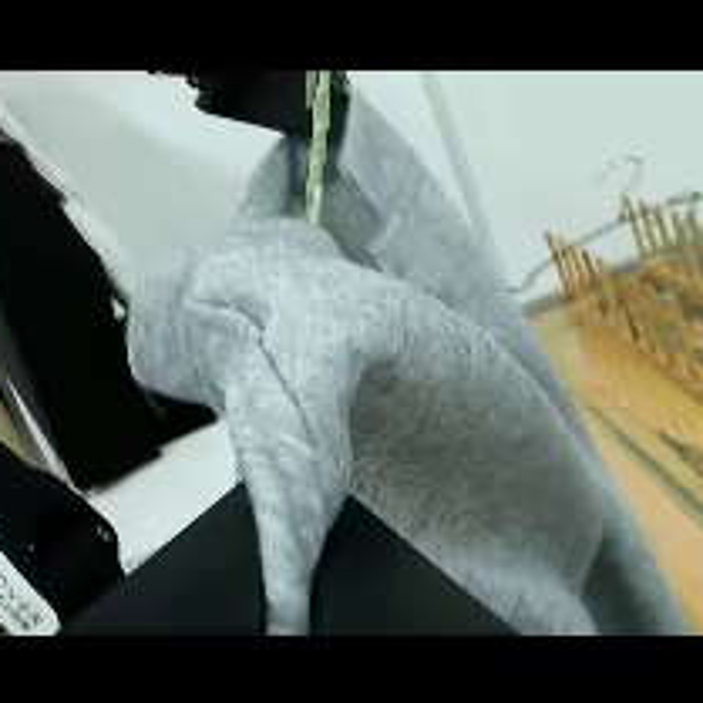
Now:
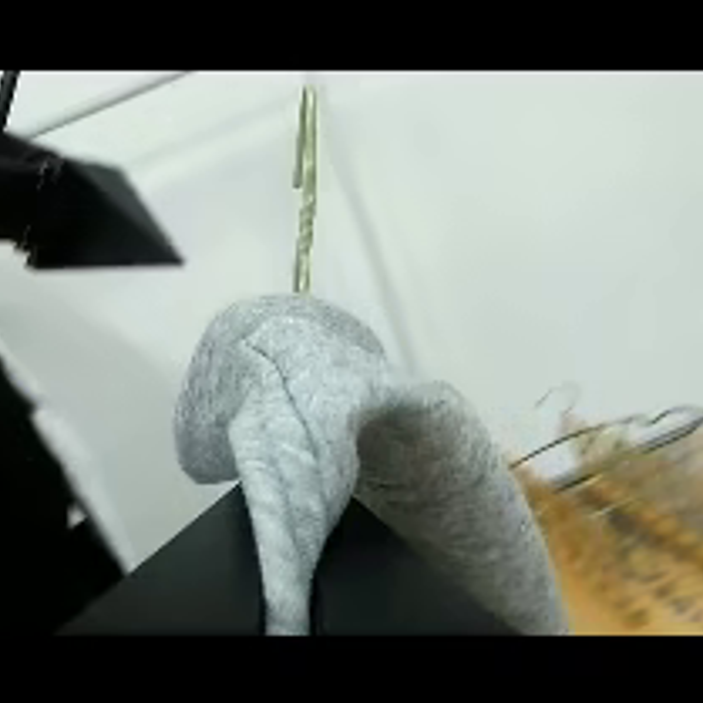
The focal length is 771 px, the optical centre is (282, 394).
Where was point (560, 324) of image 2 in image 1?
[630, 88]
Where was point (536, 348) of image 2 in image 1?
[601, 117]
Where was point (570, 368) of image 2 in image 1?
[637, 139]
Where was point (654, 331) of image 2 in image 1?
out of view
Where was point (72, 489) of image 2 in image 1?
[106, 289]
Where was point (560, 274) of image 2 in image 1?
out of view
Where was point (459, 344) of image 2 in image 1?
[514, 117]
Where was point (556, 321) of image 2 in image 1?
[627, 84]
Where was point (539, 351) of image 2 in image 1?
[604, 121]
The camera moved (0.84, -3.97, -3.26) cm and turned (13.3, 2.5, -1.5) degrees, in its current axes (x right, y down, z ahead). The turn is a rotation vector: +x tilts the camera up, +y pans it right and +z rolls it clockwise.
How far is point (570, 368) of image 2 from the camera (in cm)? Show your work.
Match in image 1: (637, 139)
Lens distortion: small
With the camera's turn undone = (637, 139) rotated by (-13.3, -2.5, 1.5) degrees = (586, 338)
Disparity in y = 338 - 368 = -30 px
Pixels from centre = 338 - 394 = -56 px
Depth = (focal length * move down - pixels from centre * move ahead) / disparity = (771 * (-3.97) - (-56) * (-3.26)) / (-30) = (-3060.87 - 182.56) / (-30) = -3243.43 / (-30) = 108.1 cm
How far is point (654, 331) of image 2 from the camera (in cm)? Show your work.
Match in image 1: out of view, so can't triangulate
Depth by eye: about 109.0 cm
